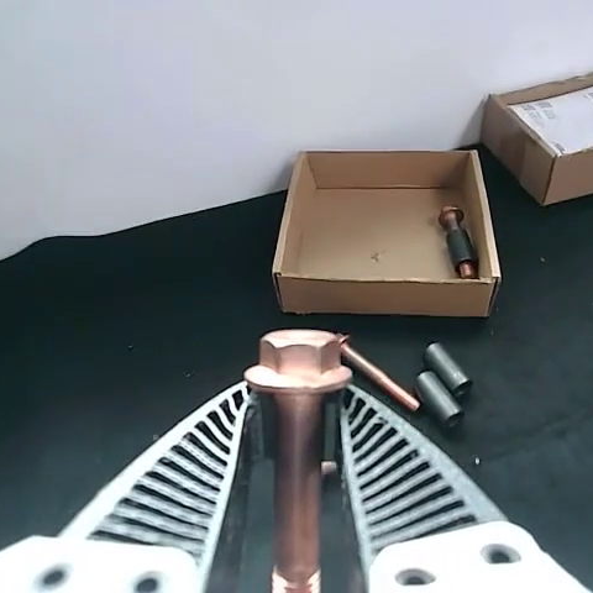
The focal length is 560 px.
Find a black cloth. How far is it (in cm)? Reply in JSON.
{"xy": [94, 340], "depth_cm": 38.9}
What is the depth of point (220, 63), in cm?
41.2
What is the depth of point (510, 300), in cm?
41.9
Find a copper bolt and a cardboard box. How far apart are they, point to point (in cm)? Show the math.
Copper bolt: at (355, 358), depth ≈ 37.6 cm
Cardboard box: at (360, 246), depth ≈ 45.7 cm
Difference across the image ≈ 8.2 cm
Depth difference = 45.7 - 37.6 = 8.1 cm
Straight-line distance = sqrt(difference across the image^2 + depth difference^2) = sqrt(8.2^2 + 8.1^2) = 11.5 cm
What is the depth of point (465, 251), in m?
0.437
